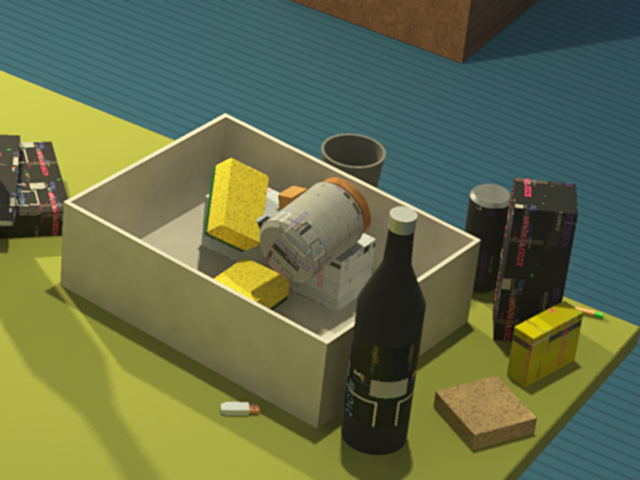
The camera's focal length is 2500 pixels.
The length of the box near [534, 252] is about 0.17 m.
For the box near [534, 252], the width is 0.08 m.
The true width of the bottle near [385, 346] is 0.07 m.
